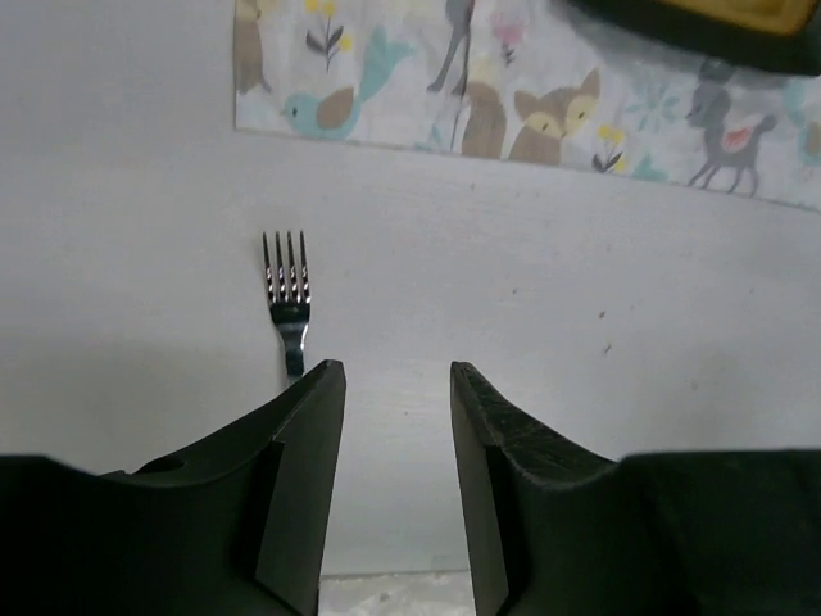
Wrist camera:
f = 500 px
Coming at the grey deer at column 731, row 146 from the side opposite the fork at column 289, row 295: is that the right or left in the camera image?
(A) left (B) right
(B)
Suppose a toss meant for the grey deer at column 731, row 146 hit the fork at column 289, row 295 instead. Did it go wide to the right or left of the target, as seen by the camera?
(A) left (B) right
(A)
